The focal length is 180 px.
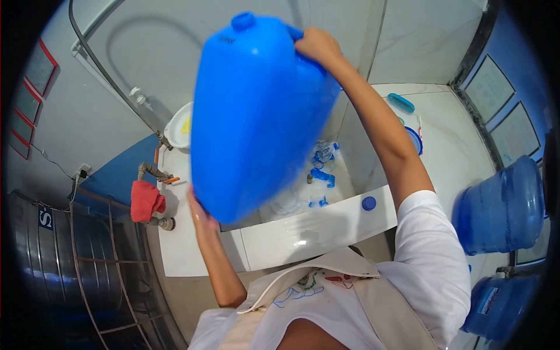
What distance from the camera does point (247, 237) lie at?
48.1 centimetres

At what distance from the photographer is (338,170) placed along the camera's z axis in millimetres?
946

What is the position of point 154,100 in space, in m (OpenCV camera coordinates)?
(-0.510, -0.290, 0.526)

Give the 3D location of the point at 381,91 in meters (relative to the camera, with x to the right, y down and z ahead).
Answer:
(0.398, -0.340, 0.604)

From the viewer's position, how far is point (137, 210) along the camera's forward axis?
357mm

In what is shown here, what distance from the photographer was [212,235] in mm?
368

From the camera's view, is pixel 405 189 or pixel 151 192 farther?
pixel 151 192

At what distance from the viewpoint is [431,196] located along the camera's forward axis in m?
0.17

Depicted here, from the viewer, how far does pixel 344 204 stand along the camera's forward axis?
48.4 centimetres

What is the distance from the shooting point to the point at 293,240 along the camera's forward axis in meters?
0.46

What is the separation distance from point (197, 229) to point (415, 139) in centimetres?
73.0

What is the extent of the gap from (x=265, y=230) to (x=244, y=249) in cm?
8.5

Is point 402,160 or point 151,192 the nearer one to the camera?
point 402,160

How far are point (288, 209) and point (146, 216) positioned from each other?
0.65m

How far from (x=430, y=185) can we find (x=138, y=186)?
0.66m

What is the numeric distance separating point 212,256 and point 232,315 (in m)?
0.17

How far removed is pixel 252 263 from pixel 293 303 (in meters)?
0.28

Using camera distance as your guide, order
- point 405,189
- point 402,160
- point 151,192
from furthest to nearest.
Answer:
1. point 151,192
2. point 402,160
3. point 405,189

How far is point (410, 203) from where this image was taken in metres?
0.18

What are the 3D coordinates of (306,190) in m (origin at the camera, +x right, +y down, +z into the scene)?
(0.114, 0.080, 0.910)

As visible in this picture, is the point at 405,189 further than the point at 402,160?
No

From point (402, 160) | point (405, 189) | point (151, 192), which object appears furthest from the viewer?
point (151, 192)

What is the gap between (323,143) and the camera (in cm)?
96.4
